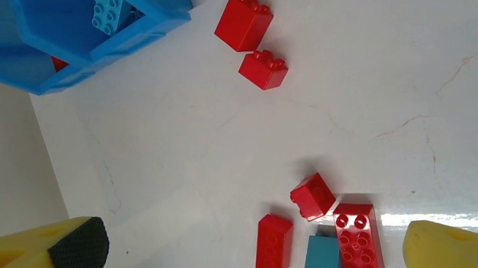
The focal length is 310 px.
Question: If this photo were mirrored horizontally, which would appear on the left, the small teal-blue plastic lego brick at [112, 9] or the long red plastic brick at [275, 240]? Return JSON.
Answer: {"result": "the long red plastic brick"}

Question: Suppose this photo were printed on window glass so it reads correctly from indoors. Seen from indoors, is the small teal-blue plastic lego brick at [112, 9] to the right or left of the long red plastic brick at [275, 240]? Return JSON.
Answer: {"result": "left"}

